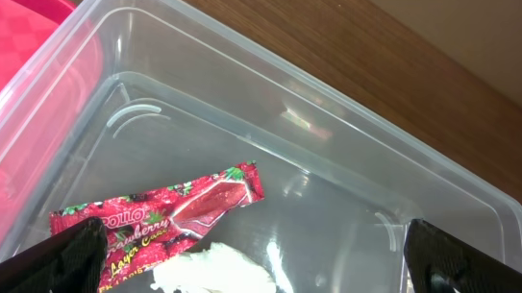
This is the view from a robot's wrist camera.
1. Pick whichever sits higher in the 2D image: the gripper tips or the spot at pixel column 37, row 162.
the spot at pixel column 37, row 162
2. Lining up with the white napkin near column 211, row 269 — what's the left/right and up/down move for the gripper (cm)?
2.8cm to the left; 9.3cm down
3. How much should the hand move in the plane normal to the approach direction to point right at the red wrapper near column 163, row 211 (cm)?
5.7cm to the left; 6.1cm down
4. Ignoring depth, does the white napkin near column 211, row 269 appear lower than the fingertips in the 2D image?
yes
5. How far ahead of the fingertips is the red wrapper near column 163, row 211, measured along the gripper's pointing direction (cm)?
approximately 7.8cm
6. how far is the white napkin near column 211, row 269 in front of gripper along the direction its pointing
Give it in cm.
approximately 6.4cm
